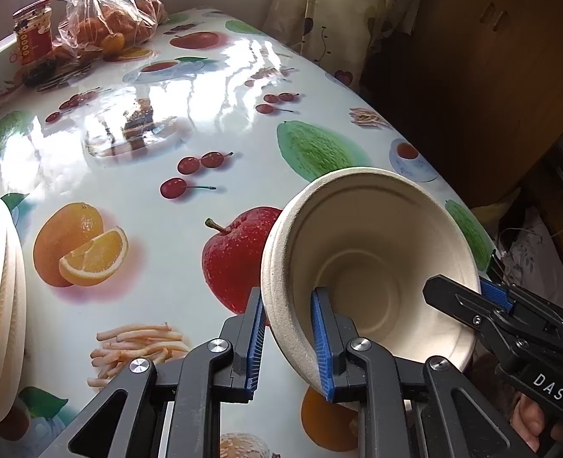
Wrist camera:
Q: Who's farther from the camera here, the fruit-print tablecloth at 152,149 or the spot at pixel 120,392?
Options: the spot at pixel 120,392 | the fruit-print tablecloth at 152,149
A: the fruit-print tablecloth at 152,149
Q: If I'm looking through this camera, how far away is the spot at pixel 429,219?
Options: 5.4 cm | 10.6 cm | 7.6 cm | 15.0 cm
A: 15.0 cm
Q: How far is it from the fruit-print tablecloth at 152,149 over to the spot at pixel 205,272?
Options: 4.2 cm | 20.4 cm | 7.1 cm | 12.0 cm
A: 12.0 cm
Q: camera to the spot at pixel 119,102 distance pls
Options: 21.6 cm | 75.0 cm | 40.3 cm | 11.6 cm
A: 21.6 cm
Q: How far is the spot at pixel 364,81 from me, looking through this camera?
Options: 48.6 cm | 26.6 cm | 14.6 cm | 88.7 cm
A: 88.7 cm
